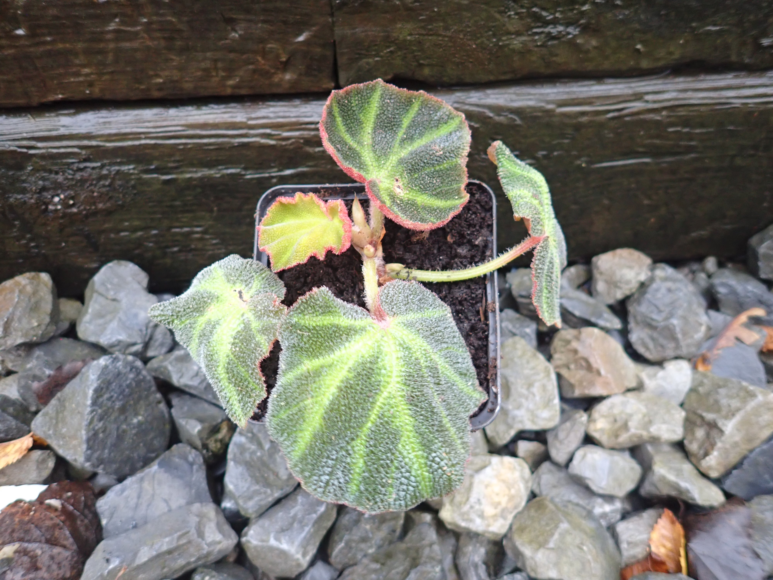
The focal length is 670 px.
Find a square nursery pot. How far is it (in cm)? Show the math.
Pixel: (414, 254)
Endpoints: (257, 229), (498, 303)
Apparent size = sqrt((498 - 257)^2 + (303 - 229)^2) = 252 px
True size: about 10.0 cm
Distance from the camera = focal length * true size / apparent size = 670 * 10.0 / 252 = 26.6 cm
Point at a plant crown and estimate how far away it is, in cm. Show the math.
Pixel: (385, 352)
Endpoints: (308, 488), (434, 98)
Apparent size = sqrt((434 - 308)^2 + (488 - 98)^2) = 410 px
True size: about 13.7 cm
Distance from the camera = focal length * true size / apparent size = 670 * 13.7 / 410 = 22.4 cm
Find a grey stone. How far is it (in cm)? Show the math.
Pixel: (108, 418)
Endpoints: (32, 430), (165, 407)
Apparent size = sqrt((165 - 32)^2 + (430 - 407)^2) = 135 px
True size: about 6.3 cm
Distance from the camera = focal length * true size / apparent size = 670 * 6.3 / 135 = 31.3 cm
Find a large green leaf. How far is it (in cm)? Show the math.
Pixel: (374, 398)
Endpoints: (359, 307), (391, 508)
Apparent size = sqrt((391 - 359)^2 + (508 - 307)^2) = 204 px
True size: about 6.4 cm
Distance from the camera = focal length * true size / apparent size = 670 * 6.4 / 204 = 21.0 cm
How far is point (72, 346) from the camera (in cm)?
34.8
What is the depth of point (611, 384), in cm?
34.1
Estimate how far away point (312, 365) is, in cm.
21.0
